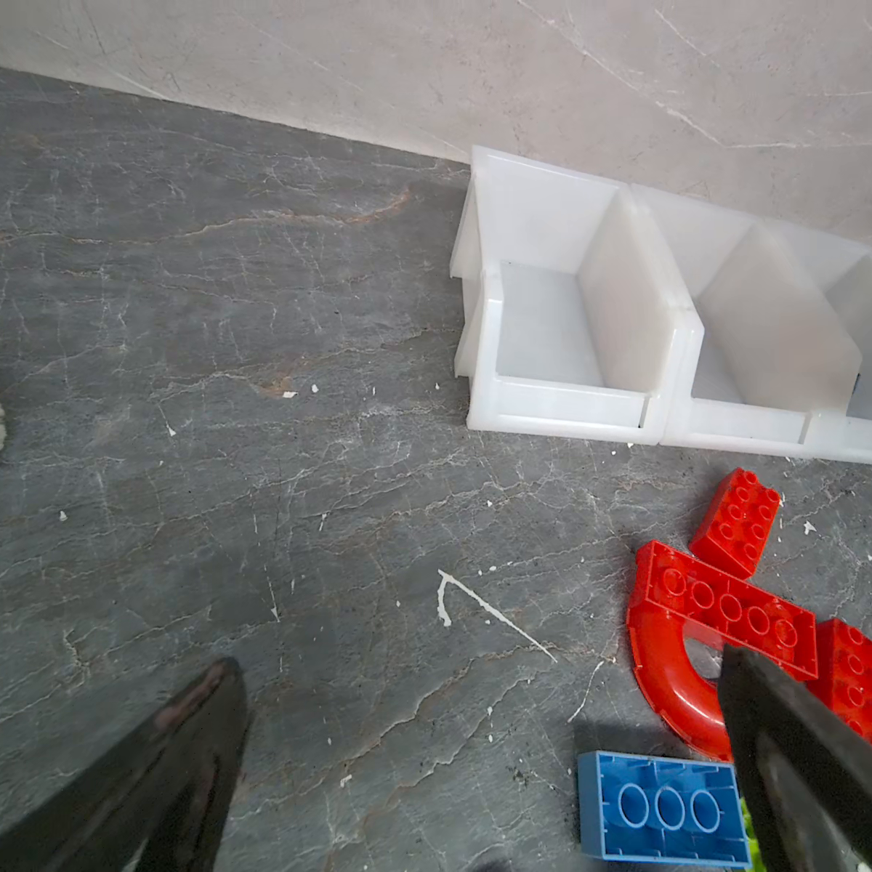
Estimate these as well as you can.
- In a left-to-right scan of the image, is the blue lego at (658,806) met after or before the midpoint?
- after
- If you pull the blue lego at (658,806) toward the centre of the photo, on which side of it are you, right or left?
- left
